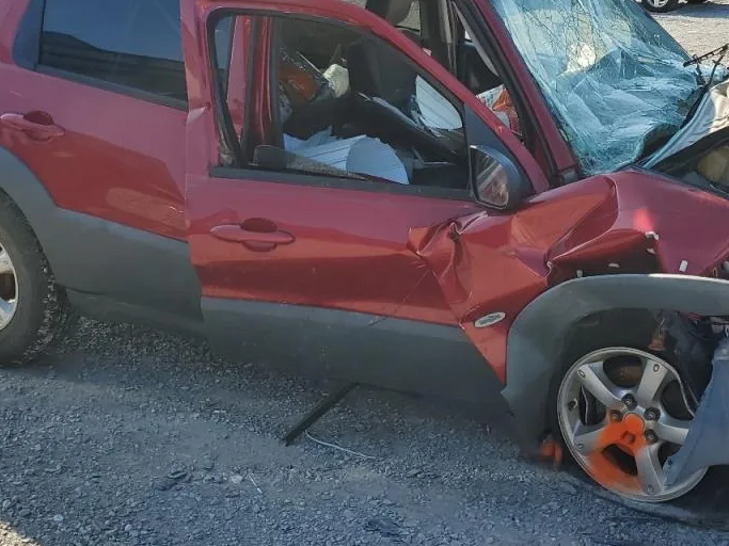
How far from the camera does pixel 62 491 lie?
4089 mm

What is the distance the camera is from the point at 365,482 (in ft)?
13.4

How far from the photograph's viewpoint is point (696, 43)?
14.6 m

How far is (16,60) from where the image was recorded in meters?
4.48

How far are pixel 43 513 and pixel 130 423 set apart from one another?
655 millimetres

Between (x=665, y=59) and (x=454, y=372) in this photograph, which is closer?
(x=454, y=372)

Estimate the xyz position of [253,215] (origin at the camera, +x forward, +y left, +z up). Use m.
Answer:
(4.04, 0.39, 0.20)

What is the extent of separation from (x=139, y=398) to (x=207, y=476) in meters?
0.72

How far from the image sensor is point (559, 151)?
148 inches

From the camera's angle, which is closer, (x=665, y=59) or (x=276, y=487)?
(x=276, y=487)

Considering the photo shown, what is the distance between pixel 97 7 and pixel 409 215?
1.54 m

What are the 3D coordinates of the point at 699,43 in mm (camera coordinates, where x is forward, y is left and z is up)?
(14563, -4395, 3017)

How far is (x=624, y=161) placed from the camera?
3.85 meters

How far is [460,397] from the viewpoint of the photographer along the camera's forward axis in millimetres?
4000

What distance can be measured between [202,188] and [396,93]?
862 millimetres

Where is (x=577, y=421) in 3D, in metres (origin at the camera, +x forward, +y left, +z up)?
(3.87, -0.73, -0.51)

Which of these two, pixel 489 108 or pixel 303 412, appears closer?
pixel 489 108

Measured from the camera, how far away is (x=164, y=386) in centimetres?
485

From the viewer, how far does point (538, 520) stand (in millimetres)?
3794

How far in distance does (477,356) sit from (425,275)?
1.09 ft

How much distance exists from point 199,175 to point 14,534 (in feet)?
4.45
